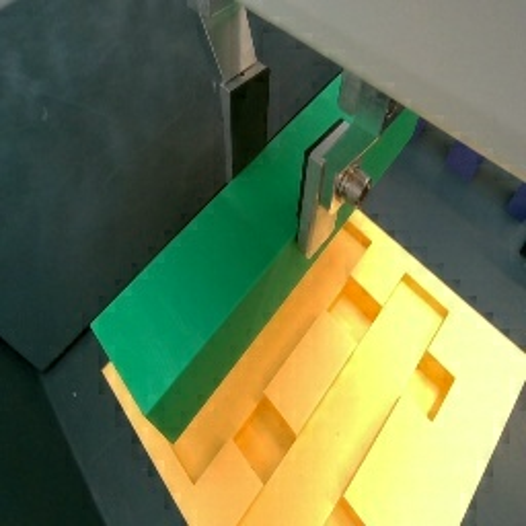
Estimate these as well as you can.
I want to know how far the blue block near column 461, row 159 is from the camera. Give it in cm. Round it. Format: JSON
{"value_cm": 36}
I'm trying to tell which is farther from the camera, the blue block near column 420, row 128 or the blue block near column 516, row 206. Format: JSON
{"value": "blue block near column 420, row 128"}
